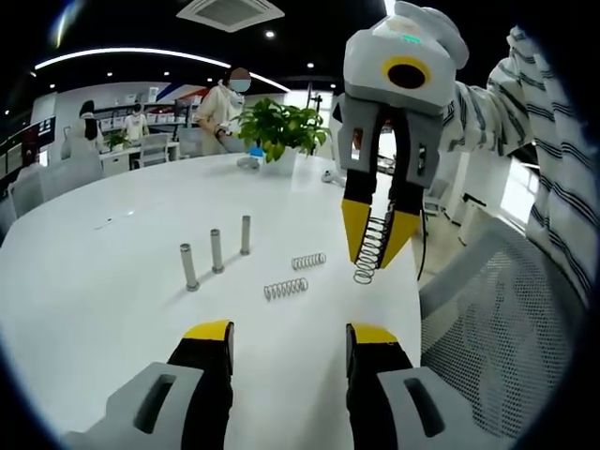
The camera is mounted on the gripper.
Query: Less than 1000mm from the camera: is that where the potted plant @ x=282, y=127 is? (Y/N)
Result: Y
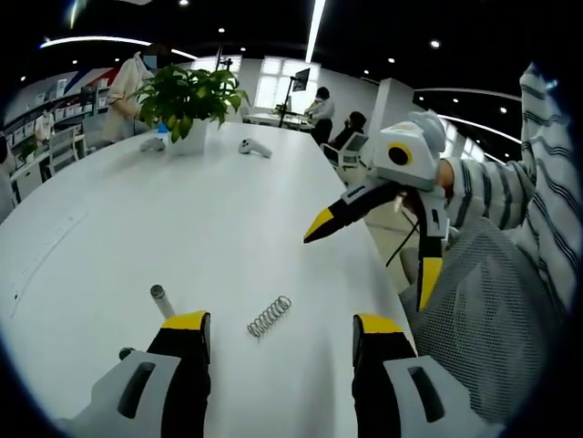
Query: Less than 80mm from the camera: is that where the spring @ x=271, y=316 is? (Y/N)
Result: N
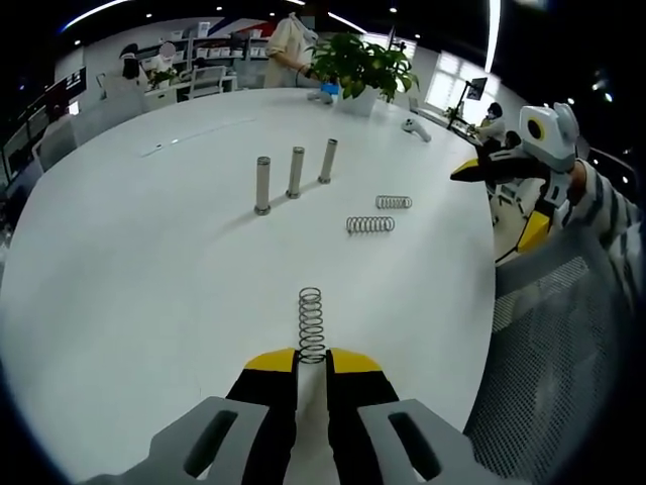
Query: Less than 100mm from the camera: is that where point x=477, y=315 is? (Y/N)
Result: N
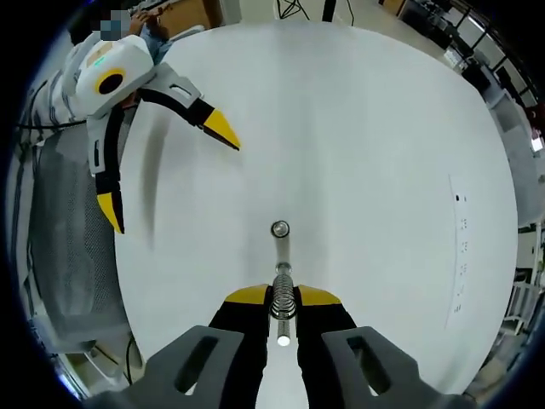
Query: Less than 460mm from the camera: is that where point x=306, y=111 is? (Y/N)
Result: Y
